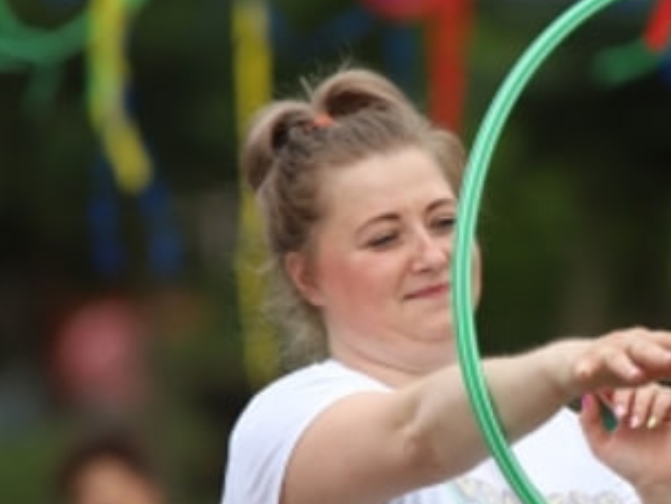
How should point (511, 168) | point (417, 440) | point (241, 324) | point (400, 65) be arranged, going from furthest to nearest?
1. point (511, 168)
2. point (400, 65)
3. point (241, 324)
4. point (417, 440)

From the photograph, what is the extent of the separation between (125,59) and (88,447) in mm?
19707

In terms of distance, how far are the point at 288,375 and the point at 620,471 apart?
1.29 feet

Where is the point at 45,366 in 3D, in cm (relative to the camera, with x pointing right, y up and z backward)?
(-253, -100, -5094)

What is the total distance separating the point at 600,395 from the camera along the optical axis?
545 centimetres

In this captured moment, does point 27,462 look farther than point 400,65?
Yes

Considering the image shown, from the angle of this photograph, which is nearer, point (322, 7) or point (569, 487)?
point (569, 487)

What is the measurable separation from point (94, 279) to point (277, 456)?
38022 mm

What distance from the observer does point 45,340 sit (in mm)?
50007

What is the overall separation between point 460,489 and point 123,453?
7.73m

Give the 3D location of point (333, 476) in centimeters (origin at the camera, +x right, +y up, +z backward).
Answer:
(0, -20, -531)

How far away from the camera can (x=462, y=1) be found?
59.8ft

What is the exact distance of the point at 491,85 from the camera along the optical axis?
32.7m

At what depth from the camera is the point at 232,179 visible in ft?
121

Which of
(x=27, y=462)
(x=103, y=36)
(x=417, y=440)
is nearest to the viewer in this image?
(x=417, y=440)

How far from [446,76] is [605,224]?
16.9 m

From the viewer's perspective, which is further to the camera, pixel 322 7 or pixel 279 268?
pixel 322 7

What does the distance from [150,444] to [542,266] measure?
10.4 m

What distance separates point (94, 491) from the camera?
1322 centimetres

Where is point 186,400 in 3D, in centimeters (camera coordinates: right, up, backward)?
(-116, -115, -4517)

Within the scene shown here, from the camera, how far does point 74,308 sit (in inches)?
1882

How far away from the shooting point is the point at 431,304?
5616mm

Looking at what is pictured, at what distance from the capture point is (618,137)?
103 feet
